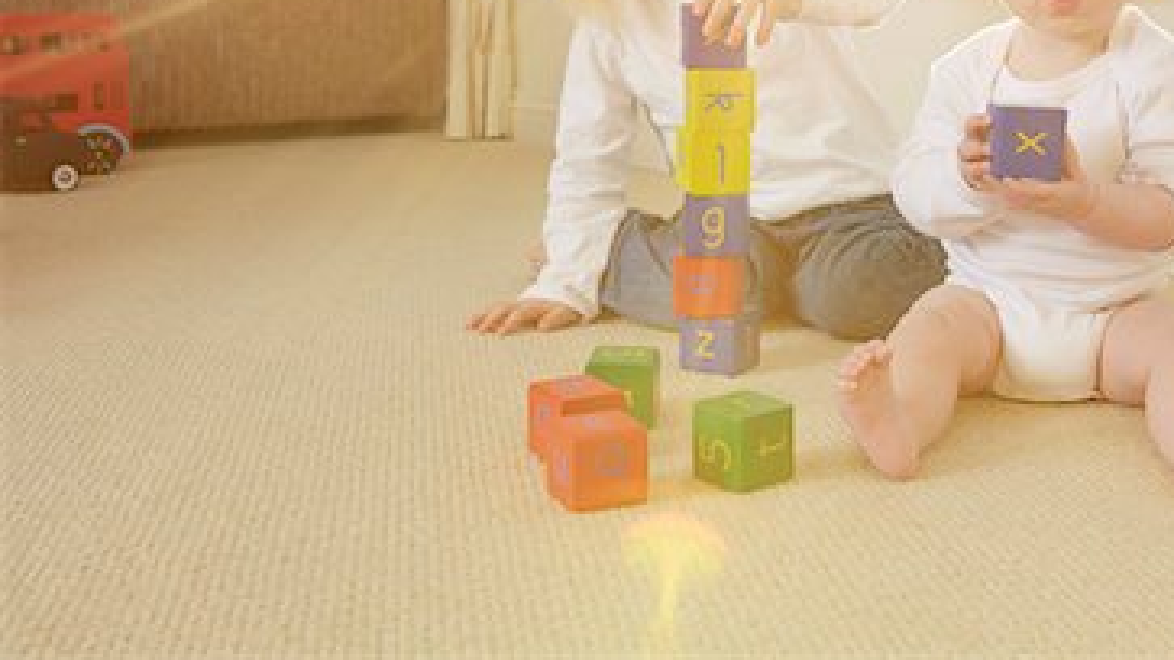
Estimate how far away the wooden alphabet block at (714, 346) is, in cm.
120.7
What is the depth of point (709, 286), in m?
1.18
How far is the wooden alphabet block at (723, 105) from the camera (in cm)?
113.4
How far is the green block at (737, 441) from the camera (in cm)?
93.7
